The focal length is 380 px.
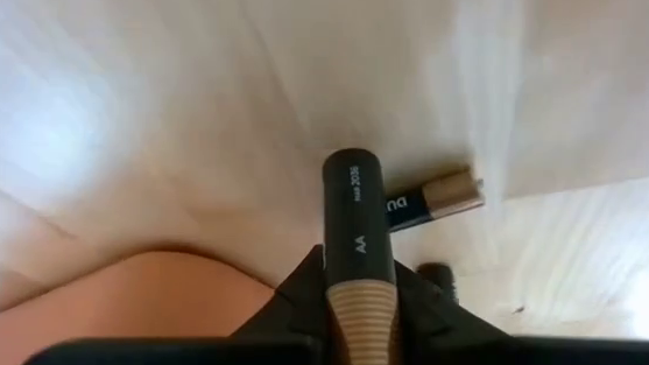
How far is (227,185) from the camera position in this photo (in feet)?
0.316

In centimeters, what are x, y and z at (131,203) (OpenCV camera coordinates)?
(-5.4, 0.6, 10.4)

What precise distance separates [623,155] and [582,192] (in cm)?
1.5

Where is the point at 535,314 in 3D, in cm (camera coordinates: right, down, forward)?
(9.8, 6.1, 17.5)

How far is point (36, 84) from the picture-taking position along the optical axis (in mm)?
71

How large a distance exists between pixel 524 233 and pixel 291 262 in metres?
0.076

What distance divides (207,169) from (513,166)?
74 mm

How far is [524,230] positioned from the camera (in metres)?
0.116

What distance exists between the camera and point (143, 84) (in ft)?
0.234

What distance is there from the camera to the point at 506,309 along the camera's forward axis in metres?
0.170

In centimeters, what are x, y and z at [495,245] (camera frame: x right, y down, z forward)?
(5.5, 2.0, 12.3)

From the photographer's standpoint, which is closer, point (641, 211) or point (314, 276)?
point (314, 276)

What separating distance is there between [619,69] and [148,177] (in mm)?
102

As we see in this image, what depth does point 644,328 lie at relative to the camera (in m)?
0.189

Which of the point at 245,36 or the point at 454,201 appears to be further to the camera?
the point at 454,201

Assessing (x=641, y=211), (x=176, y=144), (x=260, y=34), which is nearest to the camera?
(x=260, y=34)

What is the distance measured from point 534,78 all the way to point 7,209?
0.139 m

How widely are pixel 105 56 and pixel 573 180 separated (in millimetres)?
108

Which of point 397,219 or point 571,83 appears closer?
point 571,83

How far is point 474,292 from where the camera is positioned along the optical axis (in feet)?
0.507

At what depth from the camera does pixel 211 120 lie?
7.9 cm

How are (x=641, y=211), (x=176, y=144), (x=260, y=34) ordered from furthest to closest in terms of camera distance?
(x=641, y=211) > (x=176, y=144) > (x=260, y=34)

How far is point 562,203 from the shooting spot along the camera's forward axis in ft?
0.342
